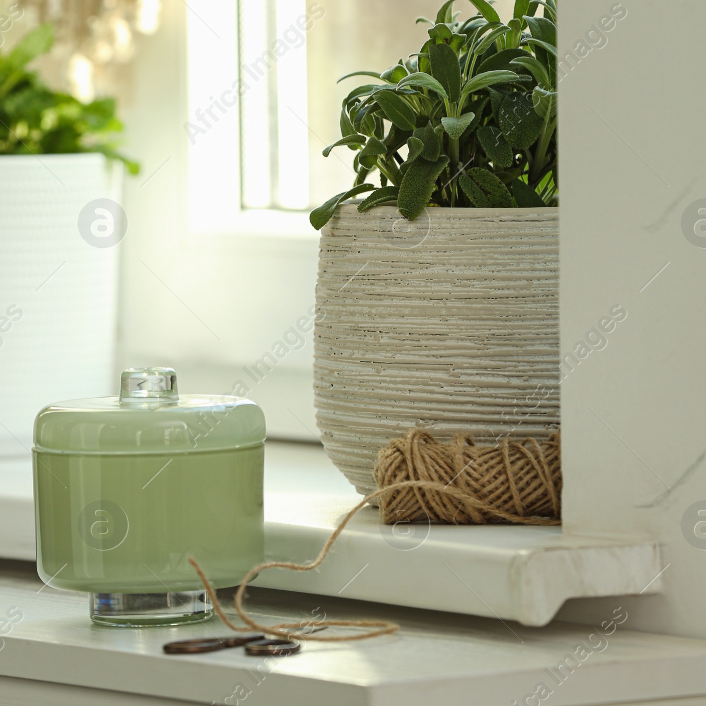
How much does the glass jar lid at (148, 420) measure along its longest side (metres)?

0.108 metres

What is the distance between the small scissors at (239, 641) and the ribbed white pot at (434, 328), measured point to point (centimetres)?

18.8 centimetres

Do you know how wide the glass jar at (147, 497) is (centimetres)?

11.6 centimetres

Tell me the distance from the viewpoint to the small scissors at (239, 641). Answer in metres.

1.106 metres

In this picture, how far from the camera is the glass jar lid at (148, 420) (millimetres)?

1137 millimetres

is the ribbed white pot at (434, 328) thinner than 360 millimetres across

Yep

